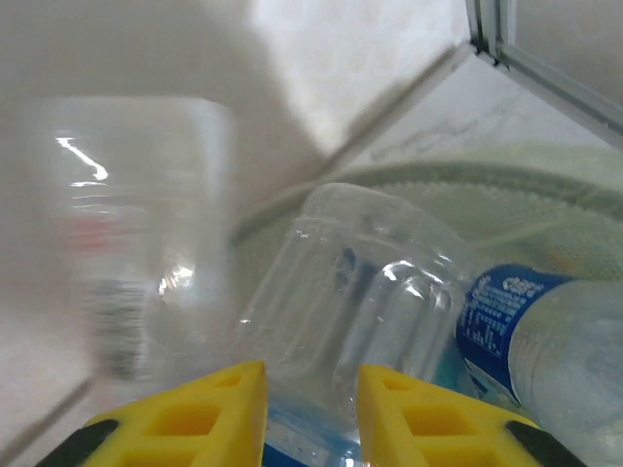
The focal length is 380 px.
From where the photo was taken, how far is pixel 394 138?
0.47 m

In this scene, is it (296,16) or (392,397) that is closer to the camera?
(392,397)

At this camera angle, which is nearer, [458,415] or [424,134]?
[458,415]

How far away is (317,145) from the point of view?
0.48 meters

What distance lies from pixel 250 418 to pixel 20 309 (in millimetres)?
465

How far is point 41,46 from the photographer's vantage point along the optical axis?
259mm

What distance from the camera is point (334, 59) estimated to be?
400 millimetres

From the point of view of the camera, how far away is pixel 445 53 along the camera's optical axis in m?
0.48

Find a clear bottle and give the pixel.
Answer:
(360, 292)

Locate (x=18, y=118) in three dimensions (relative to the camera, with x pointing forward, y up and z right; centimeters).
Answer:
(28.3, 8.9, -21.8)

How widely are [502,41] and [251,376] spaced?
52.8 centimetres

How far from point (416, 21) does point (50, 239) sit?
0.45m

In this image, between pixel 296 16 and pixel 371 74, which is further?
pixel 371 74

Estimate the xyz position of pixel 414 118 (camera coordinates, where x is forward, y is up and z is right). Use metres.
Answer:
(0.467, 0.145, 0.126)

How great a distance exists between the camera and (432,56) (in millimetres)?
478

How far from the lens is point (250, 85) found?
369 millimetres

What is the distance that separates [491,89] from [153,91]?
360 millimetres

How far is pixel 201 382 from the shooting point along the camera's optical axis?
7.9 centimetres
